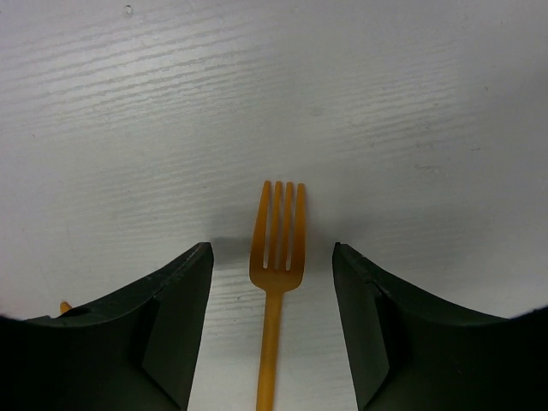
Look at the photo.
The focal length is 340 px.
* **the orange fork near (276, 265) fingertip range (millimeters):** 8
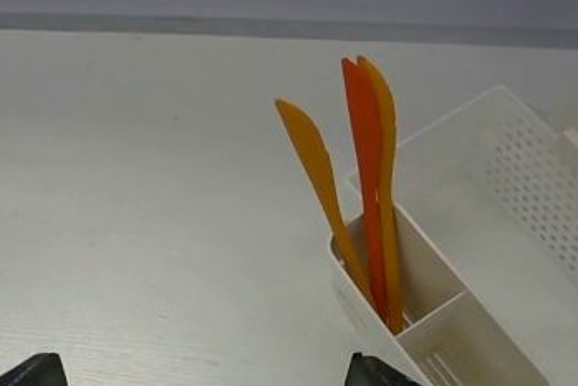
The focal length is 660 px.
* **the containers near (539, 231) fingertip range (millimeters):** 374
